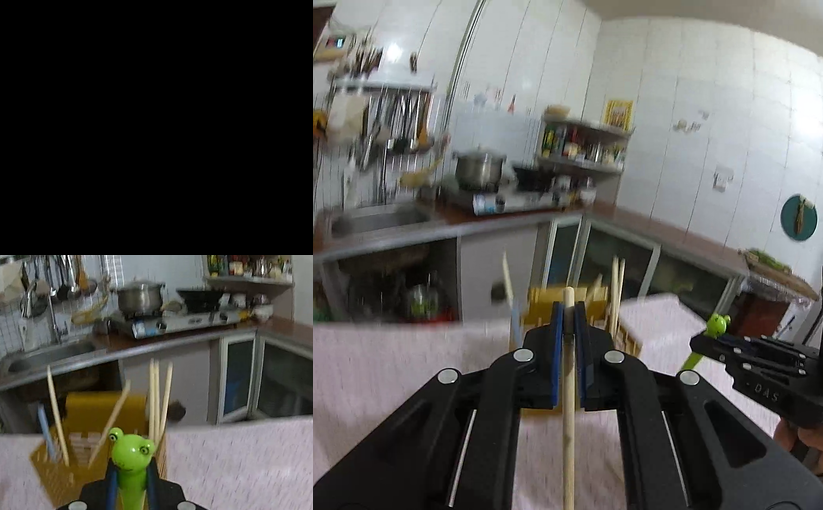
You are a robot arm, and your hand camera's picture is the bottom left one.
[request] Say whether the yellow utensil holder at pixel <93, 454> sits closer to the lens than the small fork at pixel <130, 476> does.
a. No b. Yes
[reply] a
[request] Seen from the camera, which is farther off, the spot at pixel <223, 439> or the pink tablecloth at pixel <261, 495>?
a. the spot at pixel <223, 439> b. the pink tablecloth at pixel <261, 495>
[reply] a
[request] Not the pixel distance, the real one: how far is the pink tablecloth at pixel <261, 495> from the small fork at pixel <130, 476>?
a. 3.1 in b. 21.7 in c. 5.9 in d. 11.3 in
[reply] d
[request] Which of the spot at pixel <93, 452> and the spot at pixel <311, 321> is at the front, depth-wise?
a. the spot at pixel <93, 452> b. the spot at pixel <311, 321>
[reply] a
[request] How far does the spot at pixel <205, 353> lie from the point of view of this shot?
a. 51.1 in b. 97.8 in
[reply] a
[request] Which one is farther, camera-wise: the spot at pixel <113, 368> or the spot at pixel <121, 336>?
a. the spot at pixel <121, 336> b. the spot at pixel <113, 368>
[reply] a
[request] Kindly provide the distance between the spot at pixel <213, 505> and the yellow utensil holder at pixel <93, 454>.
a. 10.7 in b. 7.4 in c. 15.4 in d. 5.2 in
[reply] b
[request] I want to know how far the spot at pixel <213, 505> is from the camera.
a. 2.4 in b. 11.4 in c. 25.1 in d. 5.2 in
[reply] b
